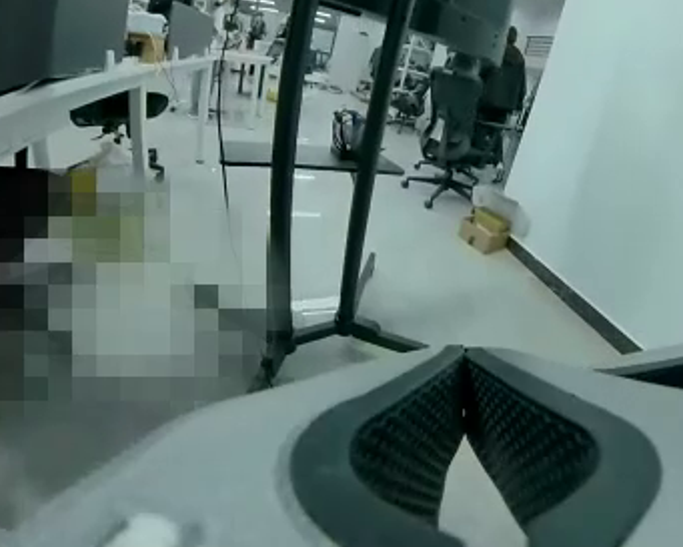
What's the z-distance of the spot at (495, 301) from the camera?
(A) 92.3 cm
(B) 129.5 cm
B
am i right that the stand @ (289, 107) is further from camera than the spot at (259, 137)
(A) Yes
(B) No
B
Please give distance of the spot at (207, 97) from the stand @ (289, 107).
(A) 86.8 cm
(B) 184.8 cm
B
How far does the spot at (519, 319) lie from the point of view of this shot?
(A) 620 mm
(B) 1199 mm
B
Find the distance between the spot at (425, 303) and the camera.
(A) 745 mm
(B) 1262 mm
B
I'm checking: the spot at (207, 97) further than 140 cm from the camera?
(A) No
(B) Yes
B
